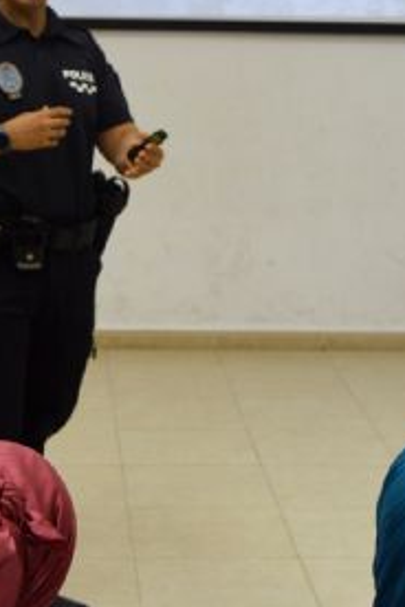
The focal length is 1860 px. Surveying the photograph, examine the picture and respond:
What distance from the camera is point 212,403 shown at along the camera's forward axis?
6.34 meters

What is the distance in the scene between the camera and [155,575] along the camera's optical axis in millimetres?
4587

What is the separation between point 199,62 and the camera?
22.8ft

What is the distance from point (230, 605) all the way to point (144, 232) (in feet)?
9.42

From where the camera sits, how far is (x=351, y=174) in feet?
23.3

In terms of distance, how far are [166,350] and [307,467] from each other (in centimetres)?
166

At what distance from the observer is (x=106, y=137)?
4.15 metres

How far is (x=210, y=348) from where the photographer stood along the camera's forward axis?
714 cm

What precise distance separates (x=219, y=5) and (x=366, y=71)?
0.61 metres

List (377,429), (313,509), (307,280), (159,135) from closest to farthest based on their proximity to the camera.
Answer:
(159,135) → (313,509) → (377,429) → (307,280)

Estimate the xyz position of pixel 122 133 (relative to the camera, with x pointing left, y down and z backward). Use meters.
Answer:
(0.18, -0.38, -4.14)

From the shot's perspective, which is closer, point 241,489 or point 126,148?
point 126,148

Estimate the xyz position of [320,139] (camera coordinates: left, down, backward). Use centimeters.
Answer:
(-44, -62, -707)

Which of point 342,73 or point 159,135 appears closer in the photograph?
point 159,135

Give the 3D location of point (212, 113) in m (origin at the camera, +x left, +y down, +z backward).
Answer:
(-0.04, -0.71, -7.00)

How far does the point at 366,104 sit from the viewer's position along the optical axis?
705 cm

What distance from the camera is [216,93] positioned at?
22.9 feet

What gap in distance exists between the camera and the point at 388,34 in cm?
699

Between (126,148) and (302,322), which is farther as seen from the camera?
(302,322)

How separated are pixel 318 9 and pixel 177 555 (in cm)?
285

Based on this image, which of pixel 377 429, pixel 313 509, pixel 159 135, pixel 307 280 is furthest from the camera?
pixel 307 280

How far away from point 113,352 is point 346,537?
2323 millimetres

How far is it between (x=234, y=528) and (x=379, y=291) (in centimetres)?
241
